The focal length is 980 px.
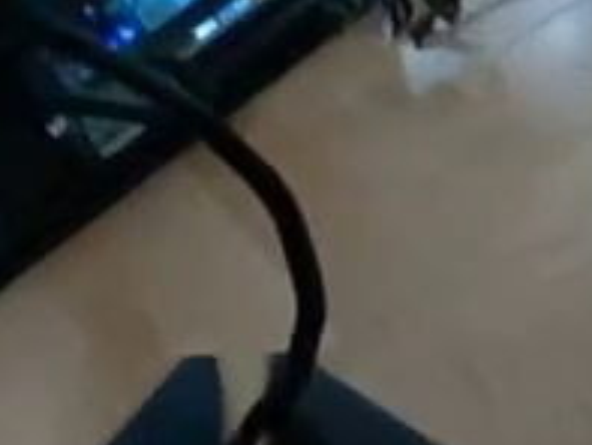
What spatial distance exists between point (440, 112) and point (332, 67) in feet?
0.357

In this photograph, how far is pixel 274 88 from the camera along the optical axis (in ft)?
1.482

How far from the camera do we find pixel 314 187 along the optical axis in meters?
0.338

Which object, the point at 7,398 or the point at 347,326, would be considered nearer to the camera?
the point at 347,326

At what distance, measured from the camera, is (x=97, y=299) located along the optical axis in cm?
37.1

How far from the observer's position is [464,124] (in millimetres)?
315

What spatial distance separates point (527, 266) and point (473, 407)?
4.4 centimetres

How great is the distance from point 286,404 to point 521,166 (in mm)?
195

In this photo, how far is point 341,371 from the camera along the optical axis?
0.797ft

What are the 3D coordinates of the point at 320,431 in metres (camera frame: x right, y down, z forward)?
(0.002, 0.018, 0.084)

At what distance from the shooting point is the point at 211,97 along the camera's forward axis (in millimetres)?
452

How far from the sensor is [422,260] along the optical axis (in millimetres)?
264

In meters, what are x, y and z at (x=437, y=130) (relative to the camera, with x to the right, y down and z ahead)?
(0.043, -0.029, 0.322)

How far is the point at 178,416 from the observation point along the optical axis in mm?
87

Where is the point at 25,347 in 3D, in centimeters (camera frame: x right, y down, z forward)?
(-10.7, 4.9, 37.3)

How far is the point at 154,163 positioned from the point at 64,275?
7.3 cm

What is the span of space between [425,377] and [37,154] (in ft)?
0.913

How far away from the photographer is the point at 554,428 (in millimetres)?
190
